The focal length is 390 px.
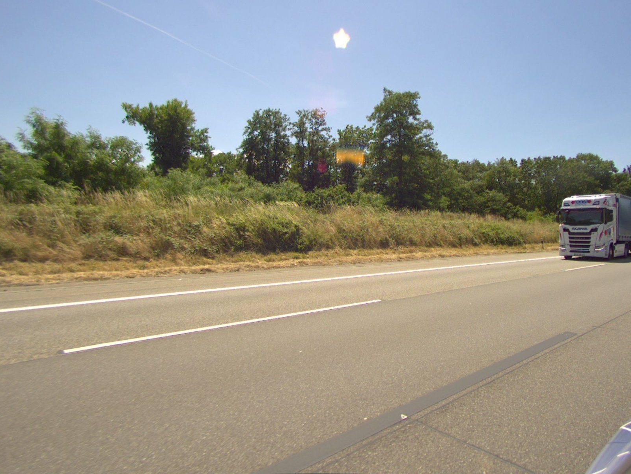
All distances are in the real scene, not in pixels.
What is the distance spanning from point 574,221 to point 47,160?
2970cm

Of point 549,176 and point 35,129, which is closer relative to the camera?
point 35,129

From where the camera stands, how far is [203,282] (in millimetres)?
11638

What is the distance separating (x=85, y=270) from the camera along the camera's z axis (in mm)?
12682

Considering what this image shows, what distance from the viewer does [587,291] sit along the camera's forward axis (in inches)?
388

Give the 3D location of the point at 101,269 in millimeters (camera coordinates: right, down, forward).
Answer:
(-6964, 1034, 12831)

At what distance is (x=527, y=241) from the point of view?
36446 millimetres

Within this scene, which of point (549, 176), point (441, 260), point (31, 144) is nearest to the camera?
point (441, 260)

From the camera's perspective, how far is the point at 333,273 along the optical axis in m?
14.1

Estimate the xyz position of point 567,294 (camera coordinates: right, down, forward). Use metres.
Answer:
(6.13, 1.33, 9.48)

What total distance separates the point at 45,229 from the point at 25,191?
8.29 meters

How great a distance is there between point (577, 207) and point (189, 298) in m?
24.0

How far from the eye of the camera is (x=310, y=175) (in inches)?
2587

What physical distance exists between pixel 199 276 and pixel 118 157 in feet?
55.0

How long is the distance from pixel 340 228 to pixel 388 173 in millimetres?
18189

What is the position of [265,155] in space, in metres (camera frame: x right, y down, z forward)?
(-9.03, -14.24, 70.94)

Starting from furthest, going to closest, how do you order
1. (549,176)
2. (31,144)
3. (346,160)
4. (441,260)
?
(549,176) → (346,160) → (31,144) → (441,260)

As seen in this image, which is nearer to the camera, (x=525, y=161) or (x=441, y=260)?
(x=441, y=260)

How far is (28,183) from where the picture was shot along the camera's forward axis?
18.4m

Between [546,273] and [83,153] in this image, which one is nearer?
[546,273]

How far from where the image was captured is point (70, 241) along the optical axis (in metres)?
13.7

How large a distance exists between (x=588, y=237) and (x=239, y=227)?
20.3 meters

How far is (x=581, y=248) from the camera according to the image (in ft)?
76.9
